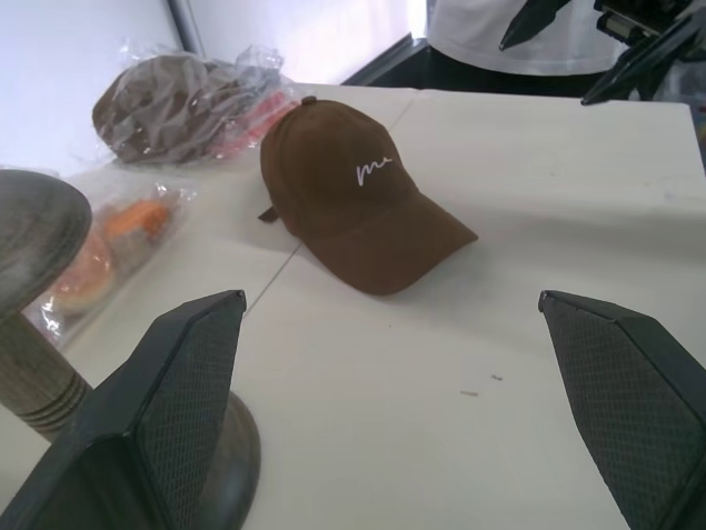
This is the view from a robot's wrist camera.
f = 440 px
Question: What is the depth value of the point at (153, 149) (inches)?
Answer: ~23.8 in

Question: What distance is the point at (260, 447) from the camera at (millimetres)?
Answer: ~303 mm

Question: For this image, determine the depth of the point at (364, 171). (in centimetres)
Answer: ~41.4 cm

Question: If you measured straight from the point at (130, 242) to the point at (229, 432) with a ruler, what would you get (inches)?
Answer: ~10.1 in

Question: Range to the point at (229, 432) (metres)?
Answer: ~0.299 m

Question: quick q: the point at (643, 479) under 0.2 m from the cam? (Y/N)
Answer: Y

